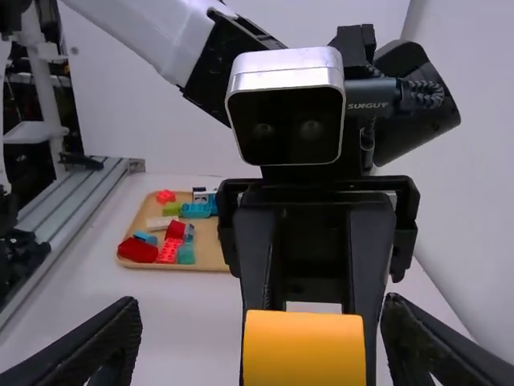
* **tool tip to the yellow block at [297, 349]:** 0.017 m
